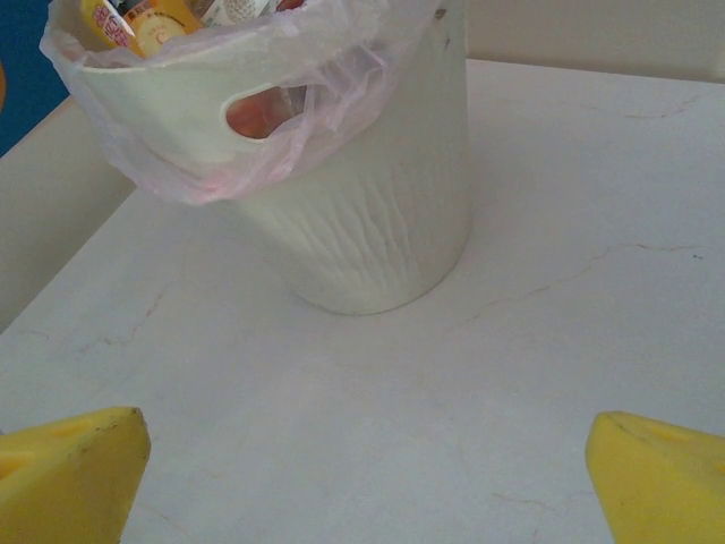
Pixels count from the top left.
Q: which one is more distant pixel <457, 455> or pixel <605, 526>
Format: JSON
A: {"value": "pixel <457, 455>"}
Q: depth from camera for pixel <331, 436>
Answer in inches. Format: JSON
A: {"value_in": 15.3}
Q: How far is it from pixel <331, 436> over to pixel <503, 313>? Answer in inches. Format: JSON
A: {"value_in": 7.5}
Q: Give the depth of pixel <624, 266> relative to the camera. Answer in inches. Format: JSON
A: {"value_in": 15.5}
